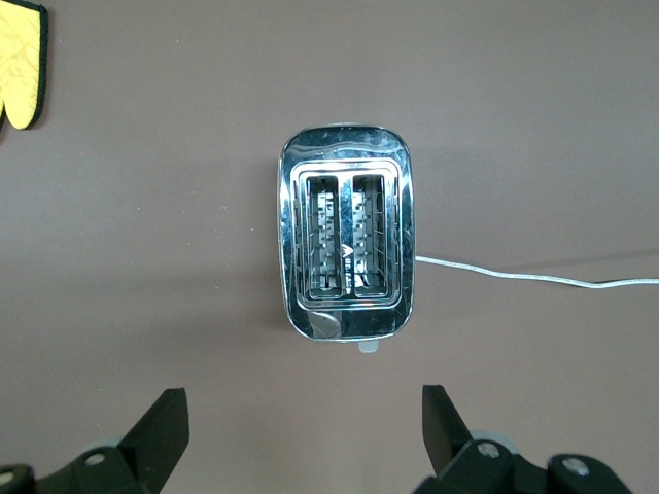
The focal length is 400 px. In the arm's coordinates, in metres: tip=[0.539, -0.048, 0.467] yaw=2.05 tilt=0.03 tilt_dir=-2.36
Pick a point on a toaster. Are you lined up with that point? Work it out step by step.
Toaster: at (345, 248)
Spot straight below the gripper: (323, 276)
Error right in the image: about 0.026 m
Error up in the image: about 0.035 m
Image right, in the arm's axes = (cos(yaw), sin(yaw)) = (cos(2.05), sin(2.05)) = (-0.461, 0.887)
Image up, in the arm's axes = (-sin(yaw), cos(yaw)) = (-0.887, -0.461)
Move = error right * image right + error up * image up = 0.026 * (-0.461, 0.887) + 0.035 * (-0.887, -0.461) = (-0.043, 0.007) m
Target = tip + move = (0.539, -0.048) + (-0.043, 0.007) = (0.496, -0.041) m
Distance to move = sqrt((-0.043)^2 + 0.007^2) = 0.044 m
Lined up (within 0.02 m)? 0.044 >= 0.02, so no
